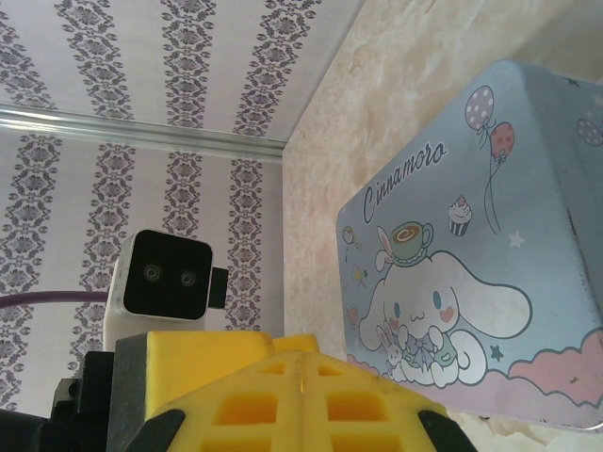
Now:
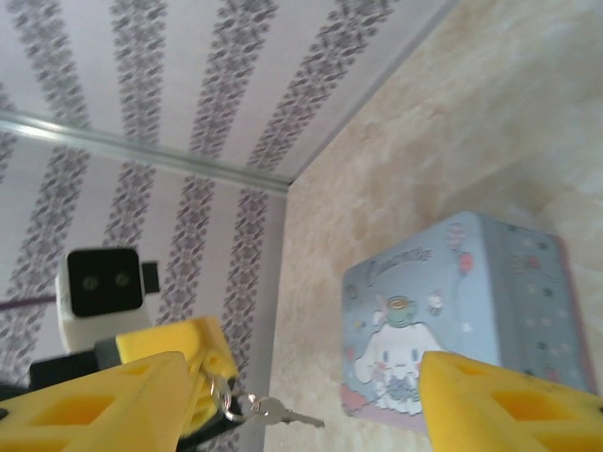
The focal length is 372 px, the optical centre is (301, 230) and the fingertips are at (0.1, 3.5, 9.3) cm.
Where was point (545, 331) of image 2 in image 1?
out of view
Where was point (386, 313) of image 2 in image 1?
[392, 250]
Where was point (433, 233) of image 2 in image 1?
[447, 116]
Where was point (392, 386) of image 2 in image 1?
[409, 349]
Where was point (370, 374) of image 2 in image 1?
[379, 337]
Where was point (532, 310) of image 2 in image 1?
out of view
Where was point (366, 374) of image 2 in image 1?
[374, 338]
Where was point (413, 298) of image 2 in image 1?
[426, 221]
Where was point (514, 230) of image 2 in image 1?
[576, 84]
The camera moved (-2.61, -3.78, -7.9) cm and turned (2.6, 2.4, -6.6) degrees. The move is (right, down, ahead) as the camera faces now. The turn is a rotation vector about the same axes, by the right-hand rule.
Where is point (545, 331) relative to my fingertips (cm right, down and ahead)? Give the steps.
Match in image 1: out of view, so can't triangulate
Estimated depth ≈ 20.7 cm
Right of the camera ≈ 13.8 cm
Down from the camera ≈ 5.8 cm
Offset = (right, down, depth) - fingertips = (13.8, 5.8, 20.7) - (0.1, 3.5, 9.3) = (13.7, 2.3, 11.4) cm
Between the fingers? no
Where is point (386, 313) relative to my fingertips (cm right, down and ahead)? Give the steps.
Match in image 1: (392, 250)
Lens distortion: small
Without the rotation = (392, 250) rotated by (-2.6, -2.4, 6.6) degrees = (372, 276)
Parallax in y = 276 - 313 = -37 px
Pixels from centre = 276 - 230 = 46 px
Depth = (focal length · move down - pixels from centre · move ahead) / parallax = (372 · (-3.78) - 46 · (-7.9)) / (-37) = (-1406.16 - (-363.4)) / (-37) = -1042.76 / (-37) = 28.2 cm
Right of the camera = (x - centre x) · depth / focal length = (386 - 301) · 28.2 / 372 = 6.4 cm
Down from the camera = (y - centre y) · depth / focal length = (313 - 230) · 28.2 / 372 = 6.3 cm
Offset = (right, down, depth) - fingertips = (6.4, 6.3, 28.2) - (0.1, 3.5, 9.3) = (6.3, 2.8, 18.9) cm
Between the fingers? no
